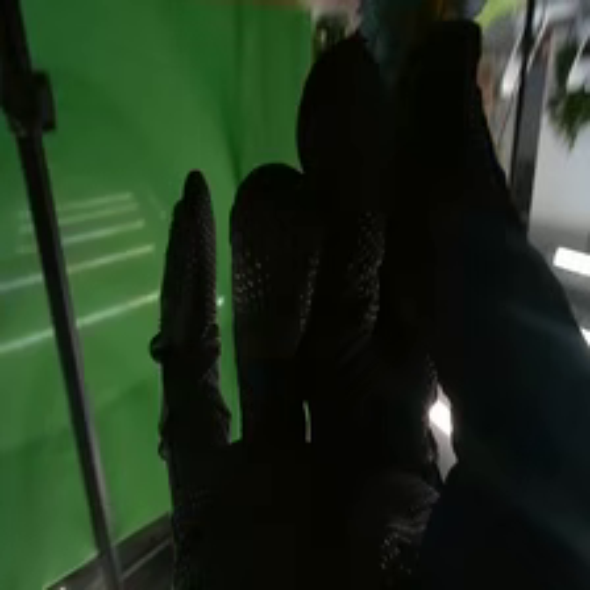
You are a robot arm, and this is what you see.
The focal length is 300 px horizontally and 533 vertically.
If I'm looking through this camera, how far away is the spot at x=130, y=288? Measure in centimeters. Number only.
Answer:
110.1
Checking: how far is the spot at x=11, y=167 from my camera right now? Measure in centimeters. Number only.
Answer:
90.5
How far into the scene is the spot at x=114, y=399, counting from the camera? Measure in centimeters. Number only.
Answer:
113.4
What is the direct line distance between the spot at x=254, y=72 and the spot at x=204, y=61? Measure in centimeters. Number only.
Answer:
20.2
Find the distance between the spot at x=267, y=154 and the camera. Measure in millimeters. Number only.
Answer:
1299
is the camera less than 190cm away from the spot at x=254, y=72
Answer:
yep
